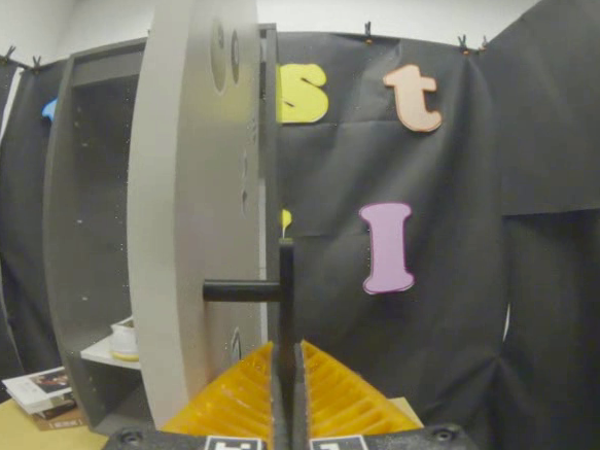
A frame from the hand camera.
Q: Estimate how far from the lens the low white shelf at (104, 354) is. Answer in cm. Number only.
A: 49.3
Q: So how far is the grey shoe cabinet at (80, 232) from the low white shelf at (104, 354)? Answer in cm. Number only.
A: 26.7
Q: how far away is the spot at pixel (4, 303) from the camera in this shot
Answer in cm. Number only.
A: 82.4
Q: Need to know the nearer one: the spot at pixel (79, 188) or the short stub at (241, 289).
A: short stub at (241, 289)
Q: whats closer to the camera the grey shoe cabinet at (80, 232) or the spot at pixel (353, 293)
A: grey shoe cabinet at (80, 232)
